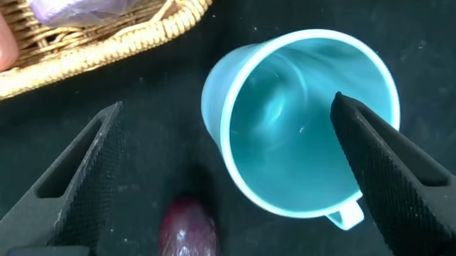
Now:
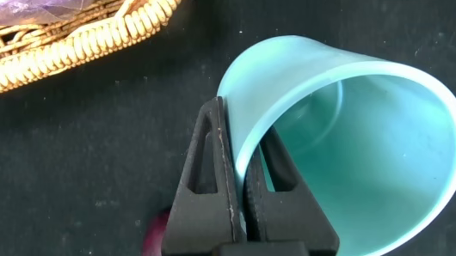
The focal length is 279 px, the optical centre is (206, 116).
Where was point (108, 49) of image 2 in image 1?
[148, 46]
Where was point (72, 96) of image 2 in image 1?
[101, 91]
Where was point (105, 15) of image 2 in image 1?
[134, 20]
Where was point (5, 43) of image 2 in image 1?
[48, 43]
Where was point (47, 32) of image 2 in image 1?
[84, 34]
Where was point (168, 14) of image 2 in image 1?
[197, 19]
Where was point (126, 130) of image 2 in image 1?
[146, 121]
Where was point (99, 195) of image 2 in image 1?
[121, 180]
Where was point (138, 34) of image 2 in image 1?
[173, 34]
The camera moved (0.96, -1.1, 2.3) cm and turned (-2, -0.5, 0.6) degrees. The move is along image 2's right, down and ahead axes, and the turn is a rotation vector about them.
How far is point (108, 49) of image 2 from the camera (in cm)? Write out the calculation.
Same point in image 1: (148, 46)
Lens distortion: small
Corrected for the turn = (148, 46) rotated by (2, 0.5, -0.6) degrees = (149, 36)
Shift in x = 149 - 108 = 41 px
Pixels from centre = 149 - 206 = -57 px
Depth = (focal length * move right - pixels from centre * move ahead) / shift = (279 * 0.96 - (-57) * 2.3) / 41 = (267.84 - (-131.1)) / 41 = 398.94 / 41 = 9.7 cm
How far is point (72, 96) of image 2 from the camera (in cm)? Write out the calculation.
Same point in image 1: (101, 91)
Lens distortion: small
Corrected for the turn = (101, 91) rotated by (2, 0.5, -0.6) degrees = (103, 82)
Shift in x = 103 - 72 = 31 px
Pixels from centre = 103 - 206 = -103 px
Depth = (focal length * move right - pixels from centre * move ahead) / shift = (279 * 0.96 - (-103) * 2.3) / 31 = (267.84 - (-236.9)) / 31 = 504.74 / 31 = 16.3 cm
